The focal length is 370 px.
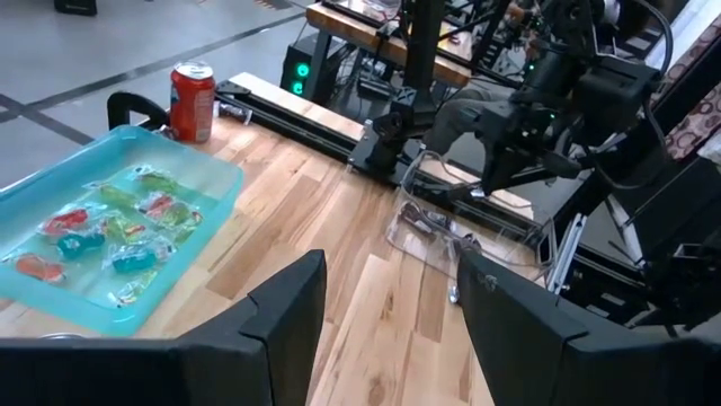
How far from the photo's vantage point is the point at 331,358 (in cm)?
42.5

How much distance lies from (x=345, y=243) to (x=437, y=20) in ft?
1.274

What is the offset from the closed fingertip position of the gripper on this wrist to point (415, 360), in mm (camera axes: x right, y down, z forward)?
(56, 175, 349)

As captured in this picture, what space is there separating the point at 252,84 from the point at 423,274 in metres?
0.598

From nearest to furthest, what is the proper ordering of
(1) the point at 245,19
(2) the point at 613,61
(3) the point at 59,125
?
(2) the point at 613,61, (3) the point at 59,125, (1) the point at 245,19

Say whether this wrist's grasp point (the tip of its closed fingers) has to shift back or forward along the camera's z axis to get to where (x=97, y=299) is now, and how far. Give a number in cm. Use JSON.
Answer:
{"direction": "forward", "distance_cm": 27.6}

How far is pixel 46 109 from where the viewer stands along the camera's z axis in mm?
1824

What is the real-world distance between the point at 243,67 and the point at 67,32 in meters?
1.144

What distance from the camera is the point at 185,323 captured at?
1.312 feet

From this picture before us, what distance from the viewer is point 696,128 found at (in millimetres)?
2782

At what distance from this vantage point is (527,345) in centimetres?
7.0

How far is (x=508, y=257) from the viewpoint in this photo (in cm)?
67.5

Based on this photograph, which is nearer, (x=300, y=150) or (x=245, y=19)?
(x=300, y=150)

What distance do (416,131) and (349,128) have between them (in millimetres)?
230

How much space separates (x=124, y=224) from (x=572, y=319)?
1.668 ft

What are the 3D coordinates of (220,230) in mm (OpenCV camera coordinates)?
(-200, 34, 512)

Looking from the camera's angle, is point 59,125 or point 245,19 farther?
point 245,19

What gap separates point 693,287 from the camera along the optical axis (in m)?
0.684

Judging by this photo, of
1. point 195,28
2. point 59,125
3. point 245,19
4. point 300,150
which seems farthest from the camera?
point 245,19

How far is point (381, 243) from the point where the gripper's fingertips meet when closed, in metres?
0.491

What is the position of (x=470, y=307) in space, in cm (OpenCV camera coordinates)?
(2.8, 2.6, 9.5)

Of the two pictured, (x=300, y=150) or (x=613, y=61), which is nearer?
(x=613, y=61)

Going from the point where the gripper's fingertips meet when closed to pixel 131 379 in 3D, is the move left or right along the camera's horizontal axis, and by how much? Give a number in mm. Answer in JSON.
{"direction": "left", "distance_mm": 33}

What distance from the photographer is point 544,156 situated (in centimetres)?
47.1

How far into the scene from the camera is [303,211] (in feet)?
1.947

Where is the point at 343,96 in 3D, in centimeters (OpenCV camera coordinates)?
(-14.5, -80.3, 267.5)

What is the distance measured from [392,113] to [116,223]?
17.86 inches
